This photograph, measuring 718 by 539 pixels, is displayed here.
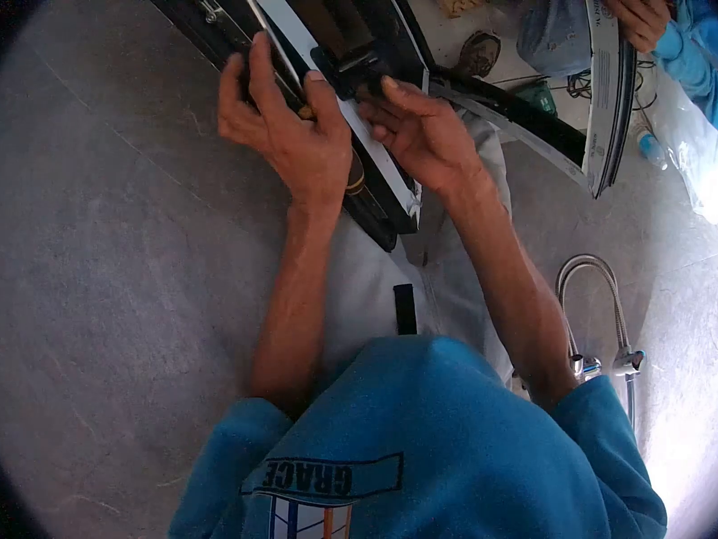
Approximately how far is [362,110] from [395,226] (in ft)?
0.552

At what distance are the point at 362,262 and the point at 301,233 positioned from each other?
0.444 feet

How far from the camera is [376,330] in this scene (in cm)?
33.5

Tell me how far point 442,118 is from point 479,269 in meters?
0.153

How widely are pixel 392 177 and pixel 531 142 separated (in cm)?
30.7

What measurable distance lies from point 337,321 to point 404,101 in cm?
24.5

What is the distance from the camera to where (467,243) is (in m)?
0.257

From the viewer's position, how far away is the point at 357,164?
0.253 metres

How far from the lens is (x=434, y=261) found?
42.9 cm

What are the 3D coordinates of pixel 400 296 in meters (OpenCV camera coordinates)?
(0.054, 0.035, 0.355)

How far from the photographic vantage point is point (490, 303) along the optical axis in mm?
271

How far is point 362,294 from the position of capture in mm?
343

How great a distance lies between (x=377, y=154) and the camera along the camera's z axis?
27.9 cm

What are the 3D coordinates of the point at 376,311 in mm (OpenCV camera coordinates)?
(22, 53, 344)

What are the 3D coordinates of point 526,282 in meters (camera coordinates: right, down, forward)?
(0.161, 0.013, 0.231)

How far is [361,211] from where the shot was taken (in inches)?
13.72

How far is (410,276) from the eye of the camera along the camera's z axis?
0.395 m
